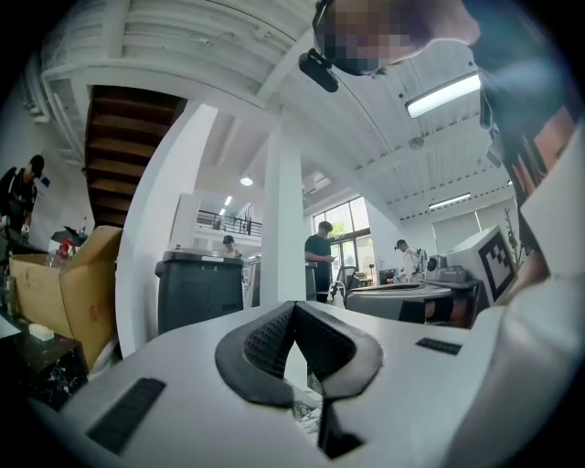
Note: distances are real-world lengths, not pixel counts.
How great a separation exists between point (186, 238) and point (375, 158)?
2802 millimetres

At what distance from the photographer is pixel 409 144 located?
4.457 ft

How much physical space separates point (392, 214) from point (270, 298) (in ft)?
13.669

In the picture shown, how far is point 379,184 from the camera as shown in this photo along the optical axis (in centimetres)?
237.8

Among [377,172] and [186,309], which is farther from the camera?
[377,172]

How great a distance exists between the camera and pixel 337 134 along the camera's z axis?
146.5 cm

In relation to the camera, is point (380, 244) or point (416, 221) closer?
point (416, 221)

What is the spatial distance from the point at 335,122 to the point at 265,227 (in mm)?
1463

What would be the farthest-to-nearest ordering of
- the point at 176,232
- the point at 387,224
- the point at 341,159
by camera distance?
the point at 387,224
the point at 341,159
the point at 176,232

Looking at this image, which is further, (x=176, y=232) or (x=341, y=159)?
(x=341, y=159)

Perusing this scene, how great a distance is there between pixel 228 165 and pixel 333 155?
4285 mm

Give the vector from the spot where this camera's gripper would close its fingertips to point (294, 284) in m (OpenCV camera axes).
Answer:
(0.001, 0.248, 0.675)

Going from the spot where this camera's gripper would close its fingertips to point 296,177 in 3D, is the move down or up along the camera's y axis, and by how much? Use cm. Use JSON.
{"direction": "up", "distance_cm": 47.6}

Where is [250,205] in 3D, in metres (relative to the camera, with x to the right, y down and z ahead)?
(-1.751, -1.185, 5.500)

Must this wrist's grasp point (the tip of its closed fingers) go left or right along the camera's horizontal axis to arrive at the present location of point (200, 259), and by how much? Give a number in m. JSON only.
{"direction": "left", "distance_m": 0.517}

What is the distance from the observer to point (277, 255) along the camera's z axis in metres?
0.767

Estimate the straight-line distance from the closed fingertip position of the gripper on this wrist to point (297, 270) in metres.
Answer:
0.730

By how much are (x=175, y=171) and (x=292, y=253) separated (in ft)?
3.882

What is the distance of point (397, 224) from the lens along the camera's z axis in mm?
3852

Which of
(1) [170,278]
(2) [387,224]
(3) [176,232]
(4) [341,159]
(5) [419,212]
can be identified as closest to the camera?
(1) [170,278]

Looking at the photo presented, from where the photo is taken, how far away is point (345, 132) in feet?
4.656

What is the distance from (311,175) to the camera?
4.399 metres

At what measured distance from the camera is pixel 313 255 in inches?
76.27

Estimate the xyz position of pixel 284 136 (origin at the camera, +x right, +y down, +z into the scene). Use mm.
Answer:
(-73, -831, 1033)

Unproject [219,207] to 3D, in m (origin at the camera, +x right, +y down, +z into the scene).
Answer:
(-2.936, -1.073, 5.087)

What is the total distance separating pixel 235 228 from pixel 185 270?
184.82 inches

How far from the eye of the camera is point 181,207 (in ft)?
4.562
